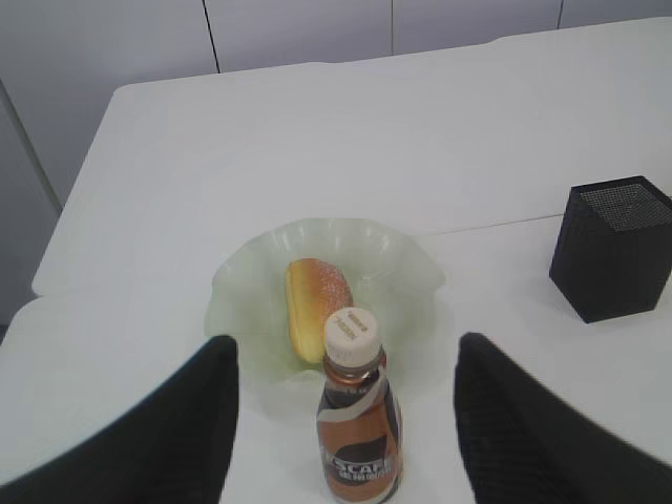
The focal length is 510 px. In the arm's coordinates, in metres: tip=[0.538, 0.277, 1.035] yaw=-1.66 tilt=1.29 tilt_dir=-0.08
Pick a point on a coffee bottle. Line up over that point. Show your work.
Coffee bottle: pixel (358, 414)
Where the gripper would land: below the image
Error right in the image ≈ 0.004 m
Error up in the image ≈ 0.103 m
Image right, in the arm's axes = (cos(yaw), sin(yaw)) = (cos(-1.66), sin(-1.66)) = (-0.089, -0.996)
Image up, in the arm's axes = (-sin(yaw), cos(yaw)) = (0.996, -0.089)
Move = error right · image right + error up · image up = 0.004 · (-0.089, -0.996) + 0.103 · (0.996, -0.089) = (0.102, -0.013) m
Goal = tip + move = (0.538, 0.277) + (0.102, -0.013) = (0.640, 0.264) m
Distance to move = √(0.102² + (-0.013)²) = 0.103 m
Lined up to begin with (within 0.02 m)? 0.103 ≥ 0.02, so no
